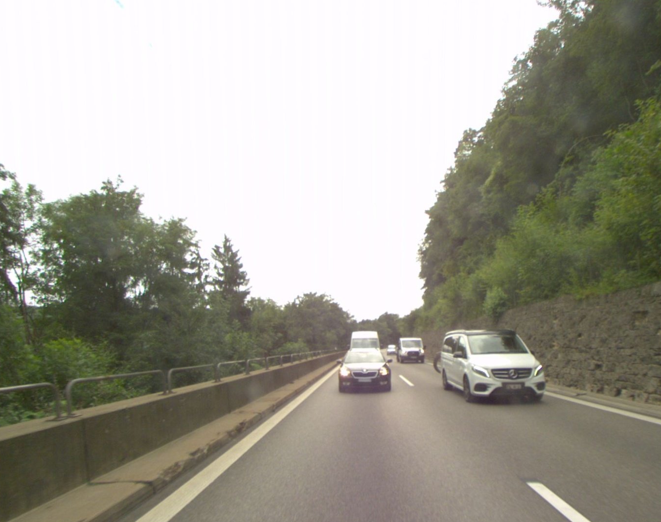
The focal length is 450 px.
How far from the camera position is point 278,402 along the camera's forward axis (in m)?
12.0

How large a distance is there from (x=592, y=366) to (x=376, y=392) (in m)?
6.75

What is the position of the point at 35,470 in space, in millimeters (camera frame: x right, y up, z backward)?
(-2686, -1921, -3986)

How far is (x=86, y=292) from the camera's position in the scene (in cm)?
2192

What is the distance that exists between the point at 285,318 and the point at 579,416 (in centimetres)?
4340

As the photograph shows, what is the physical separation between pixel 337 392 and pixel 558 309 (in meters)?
8.47

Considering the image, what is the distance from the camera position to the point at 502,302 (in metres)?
22.0

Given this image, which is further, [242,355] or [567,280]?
[242,355]

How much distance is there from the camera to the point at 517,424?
8089 millimetres

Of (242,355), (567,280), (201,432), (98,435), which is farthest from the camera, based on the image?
(242,355)

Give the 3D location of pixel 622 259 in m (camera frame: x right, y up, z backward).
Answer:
(8.45, 0.04, -12.52)

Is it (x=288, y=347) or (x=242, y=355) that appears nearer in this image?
(x=242, y=355)

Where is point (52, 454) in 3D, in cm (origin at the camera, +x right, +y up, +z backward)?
(-269, -188, -424)

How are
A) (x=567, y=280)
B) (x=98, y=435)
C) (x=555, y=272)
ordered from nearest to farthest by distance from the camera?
(x=98, y=435) < (x=567, y=280) < (x=555, y=272)

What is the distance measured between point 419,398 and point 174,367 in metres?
15.3

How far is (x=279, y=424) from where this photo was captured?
30.7ft

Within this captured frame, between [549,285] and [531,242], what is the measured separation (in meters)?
3.09

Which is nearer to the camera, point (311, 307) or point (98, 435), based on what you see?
point (98, 435)

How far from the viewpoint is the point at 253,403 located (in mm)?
11435

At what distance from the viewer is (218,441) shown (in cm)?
716

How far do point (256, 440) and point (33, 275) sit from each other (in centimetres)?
1754

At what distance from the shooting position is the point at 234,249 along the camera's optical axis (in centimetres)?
4293

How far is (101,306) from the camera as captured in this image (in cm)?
2568
